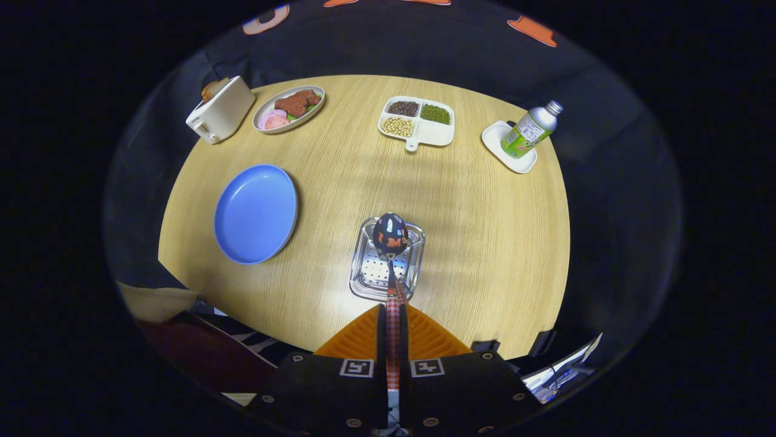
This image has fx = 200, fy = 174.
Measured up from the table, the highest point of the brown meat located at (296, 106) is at 33 mm.
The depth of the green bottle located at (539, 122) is 223 mm.
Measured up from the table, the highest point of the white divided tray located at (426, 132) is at 19 mm.
